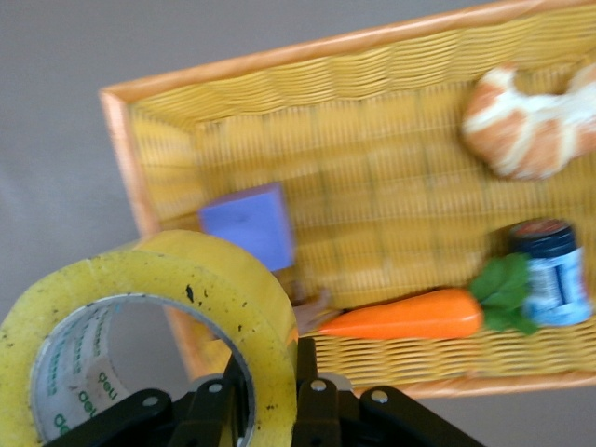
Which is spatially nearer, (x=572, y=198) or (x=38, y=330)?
(x=38, y=330)

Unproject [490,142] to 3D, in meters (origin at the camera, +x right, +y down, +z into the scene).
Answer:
(0.142, -0.062, 0.266)

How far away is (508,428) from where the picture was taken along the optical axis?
0.365 meters

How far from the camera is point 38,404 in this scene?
0.129 meters

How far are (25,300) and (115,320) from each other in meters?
0.309

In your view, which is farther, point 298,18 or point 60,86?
point 60,86

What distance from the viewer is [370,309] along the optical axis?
1.105 feet

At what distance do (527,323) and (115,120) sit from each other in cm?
37.2

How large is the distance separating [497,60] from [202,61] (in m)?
0.240

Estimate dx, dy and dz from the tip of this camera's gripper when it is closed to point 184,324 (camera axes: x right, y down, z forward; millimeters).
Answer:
(-87, 25, 142)

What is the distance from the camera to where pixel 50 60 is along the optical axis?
1.090 feet

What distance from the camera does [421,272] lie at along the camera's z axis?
1.105ft

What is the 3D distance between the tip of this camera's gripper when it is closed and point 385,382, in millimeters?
185

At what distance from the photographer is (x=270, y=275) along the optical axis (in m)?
0.158

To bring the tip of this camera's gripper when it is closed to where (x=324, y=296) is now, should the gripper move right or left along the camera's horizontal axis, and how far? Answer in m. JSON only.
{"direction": "right", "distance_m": 0.034}

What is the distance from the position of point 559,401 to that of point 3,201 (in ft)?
1.974

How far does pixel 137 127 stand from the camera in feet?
0.896

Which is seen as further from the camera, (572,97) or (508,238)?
(508,238)

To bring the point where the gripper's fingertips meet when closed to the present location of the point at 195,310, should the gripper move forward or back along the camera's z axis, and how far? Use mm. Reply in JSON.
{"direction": "back", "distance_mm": 41}

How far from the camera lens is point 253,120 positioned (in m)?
0.315

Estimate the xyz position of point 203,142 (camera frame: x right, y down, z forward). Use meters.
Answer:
(-0.086, -0.074, 0.322)

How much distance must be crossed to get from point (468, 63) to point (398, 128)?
0.229 ft

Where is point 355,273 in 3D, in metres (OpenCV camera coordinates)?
(0.053, 0.046, 0.344)

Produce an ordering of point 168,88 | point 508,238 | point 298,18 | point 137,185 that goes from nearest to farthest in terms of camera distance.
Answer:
point 168,88 < point 137,185 < point 298,18 < point 508,238

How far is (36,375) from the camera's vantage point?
0.414 feet

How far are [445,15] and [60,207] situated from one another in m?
0.385

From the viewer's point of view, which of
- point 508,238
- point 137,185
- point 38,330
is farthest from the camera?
point 508,238
